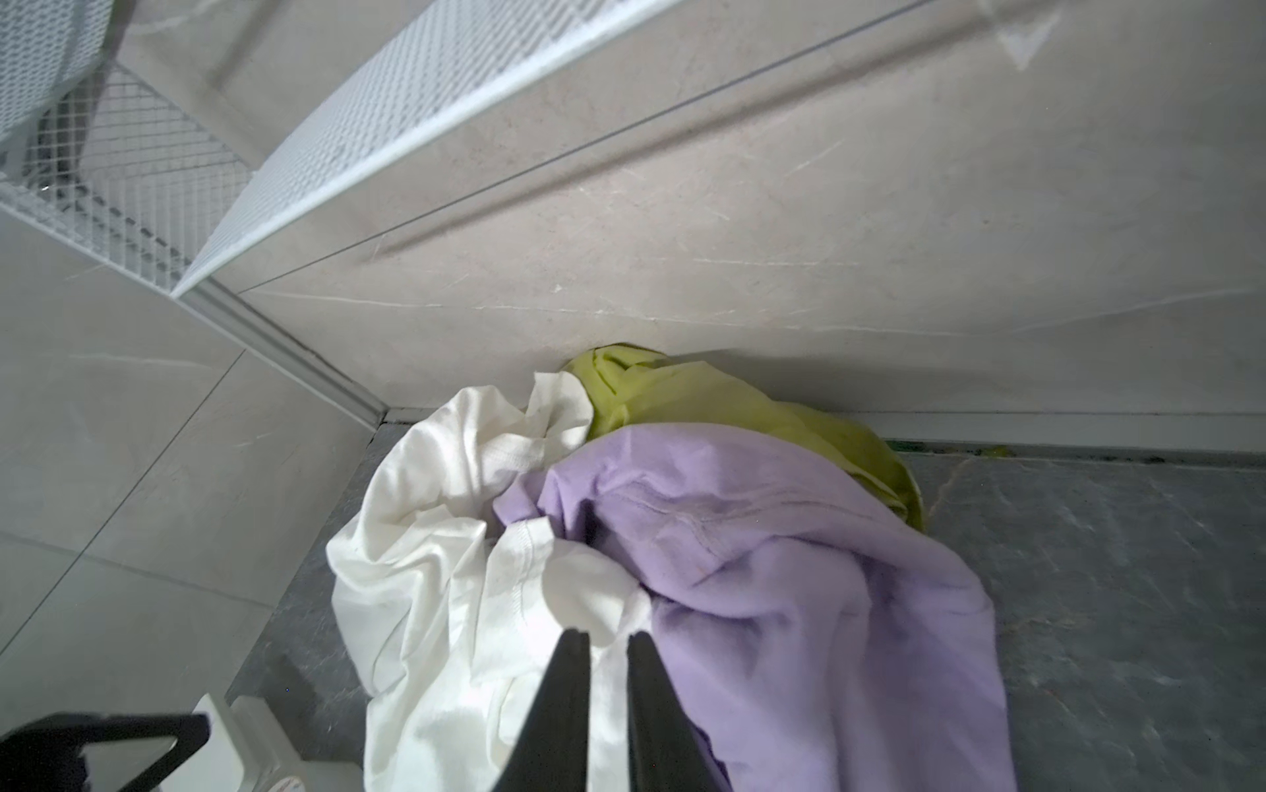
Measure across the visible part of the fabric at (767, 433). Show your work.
Physical span ≈ 22.6 cm
Endpoints: (581, 382), (909, 473)
Span in the image = sqrt((909 - 581)^2 + (473 - 382)^2) = 340 px
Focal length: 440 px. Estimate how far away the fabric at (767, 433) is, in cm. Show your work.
Depth = focal length * physical span / span in the image = 440 * 22.6 / 340 = 29.2 cm
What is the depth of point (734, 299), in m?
0.28
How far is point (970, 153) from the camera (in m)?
0.18
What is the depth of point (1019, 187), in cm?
18.1
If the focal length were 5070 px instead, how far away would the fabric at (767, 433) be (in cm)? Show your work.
Depth = focal length * physical span / span in the image = 5070 * 22.6 / 340 = 337.0 cm
